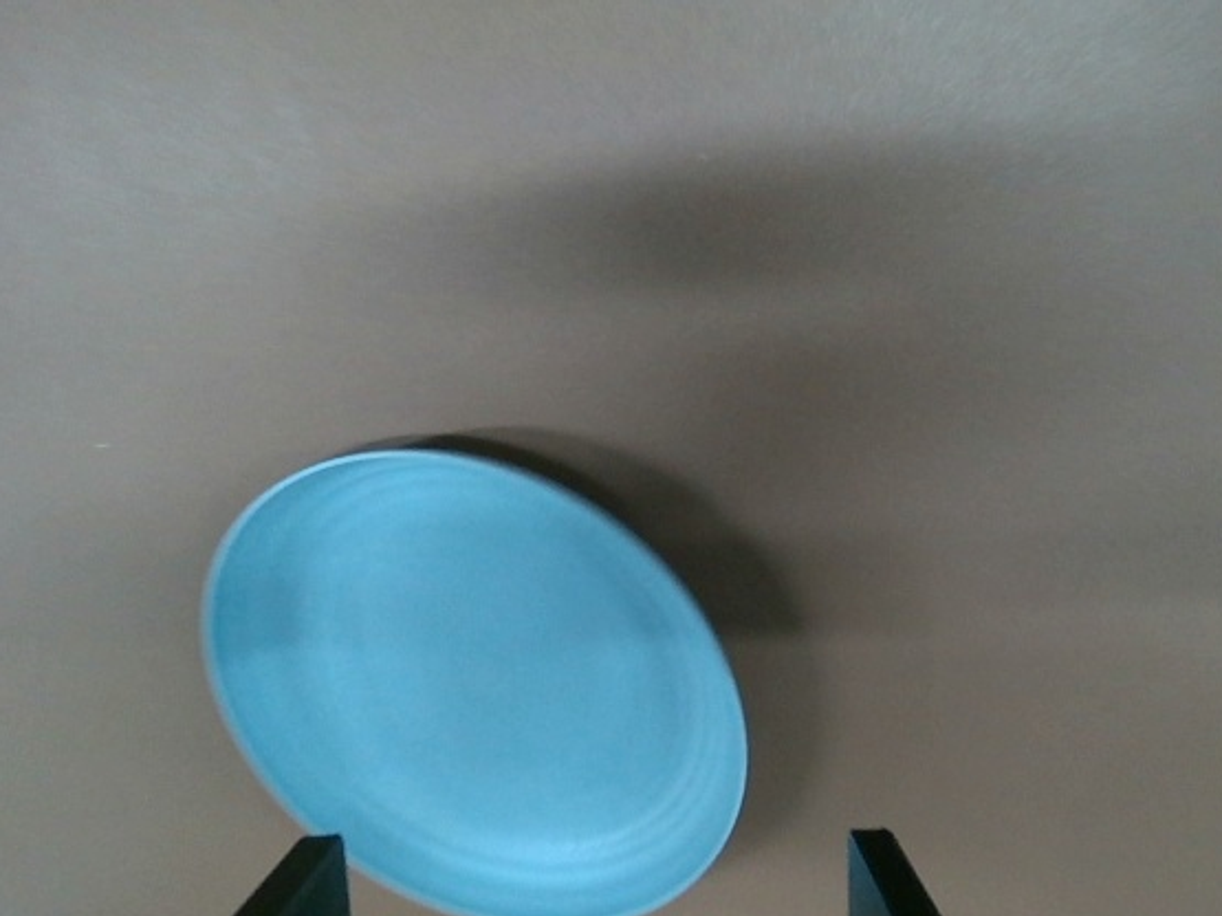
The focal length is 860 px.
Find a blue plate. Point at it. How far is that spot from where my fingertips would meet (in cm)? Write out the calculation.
Where the fingertips would meet: at (601, 842), depth ≈ 16.4 cm
Blue plate: at (472, 683), depth ≈ 31.8 cm
Forward = object depth - fingertip depth = 31.8 - 16.4 = 15.4 cm
Right of the fingertips ≈ -5.8 cm
Down from the fingertips ≈ -0.3 cm
Straight-line distance = sqrt(forward^2 + right^2 + down^2) = sqrt(15.4^2 + (-5.8)^2 + (-0.3)^2) = 16.5 cm
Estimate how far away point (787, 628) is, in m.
0.277
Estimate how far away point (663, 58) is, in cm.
21.5
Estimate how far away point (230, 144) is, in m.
0.252
